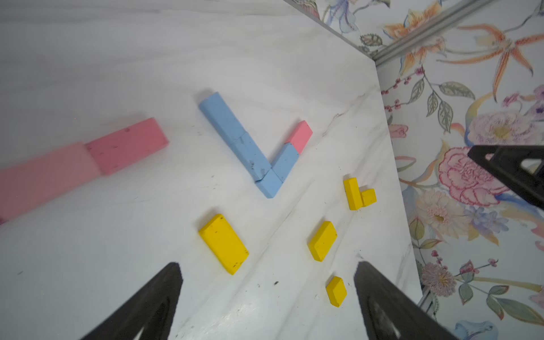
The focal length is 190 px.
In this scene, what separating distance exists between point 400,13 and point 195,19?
59.5 cm

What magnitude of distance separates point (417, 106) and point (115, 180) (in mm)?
792

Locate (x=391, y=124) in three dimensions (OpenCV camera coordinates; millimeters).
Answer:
(436, -138, 683)

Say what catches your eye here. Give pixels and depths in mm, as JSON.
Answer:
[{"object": "square blue block", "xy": [268, 186], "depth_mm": 268}, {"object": "pink block", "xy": [300, 137], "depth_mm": 328}]

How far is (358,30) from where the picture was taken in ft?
1.93

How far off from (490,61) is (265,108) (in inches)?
25.24

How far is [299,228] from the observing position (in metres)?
0.31

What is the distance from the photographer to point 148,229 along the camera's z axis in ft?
0.62

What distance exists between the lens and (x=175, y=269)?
90 millimetres

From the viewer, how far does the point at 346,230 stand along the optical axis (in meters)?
0.39

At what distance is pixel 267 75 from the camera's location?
0.32m

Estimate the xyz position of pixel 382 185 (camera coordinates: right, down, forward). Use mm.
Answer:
(306, 50, 519)

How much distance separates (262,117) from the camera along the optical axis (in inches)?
11.91

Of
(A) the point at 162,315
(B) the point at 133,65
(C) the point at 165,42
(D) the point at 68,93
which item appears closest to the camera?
(A) the point at 162,315

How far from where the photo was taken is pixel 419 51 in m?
0.62

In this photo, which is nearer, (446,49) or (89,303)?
(89,303)

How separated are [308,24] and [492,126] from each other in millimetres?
541

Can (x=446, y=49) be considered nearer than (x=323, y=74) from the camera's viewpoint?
No
